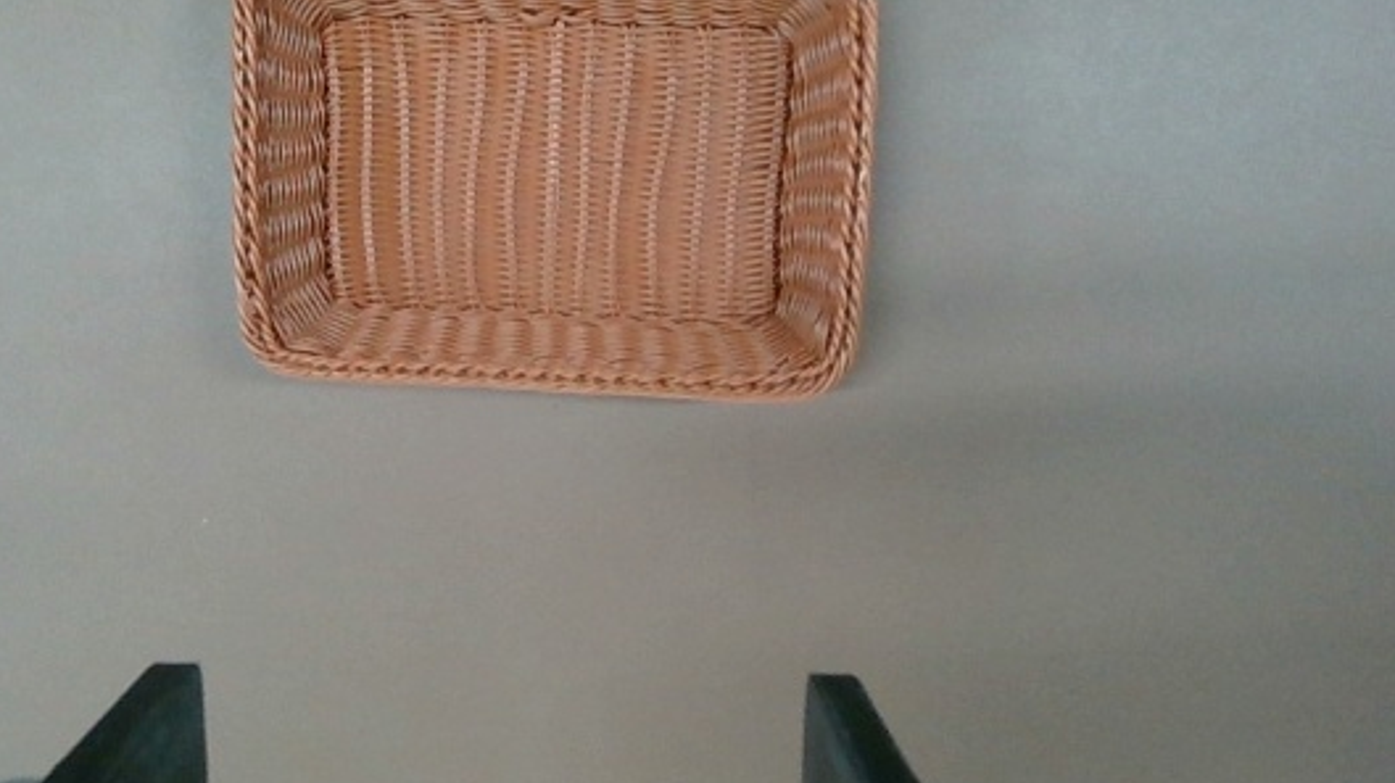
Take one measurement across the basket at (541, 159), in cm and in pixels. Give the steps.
Physical span ≈ 34.4 cm
Edges: (234, 148), (870, 172)
Span in the image = √((870 - 234)² + (172 - 148)²) = 636 px
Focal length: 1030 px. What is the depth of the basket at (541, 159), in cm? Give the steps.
Distance from the camera = focal length · physical span / span in the image = 1030 · 34.4 / 636 = 55.7 cm
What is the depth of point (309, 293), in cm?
60.9
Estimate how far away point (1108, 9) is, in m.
0.588
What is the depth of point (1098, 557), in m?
0.632
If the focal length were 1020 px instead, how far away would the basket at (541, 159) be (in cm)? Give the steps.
Distance from the camera = focal length · physical span / span in the image = 1020 · 34.4 / 636 = 55.2 cm
